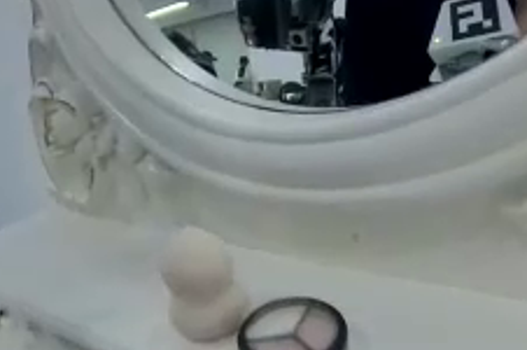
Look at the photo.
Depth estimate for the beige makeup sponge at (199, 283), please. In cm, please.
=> 16.5 centimeters
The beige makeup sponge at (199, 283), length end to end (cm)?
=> 6.0 centimeters
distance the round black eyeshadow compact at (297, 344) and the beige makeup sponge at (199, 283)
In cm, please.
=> 5.5 centimeters
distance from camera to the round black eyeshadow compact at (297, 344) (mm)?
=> 150 millimeters
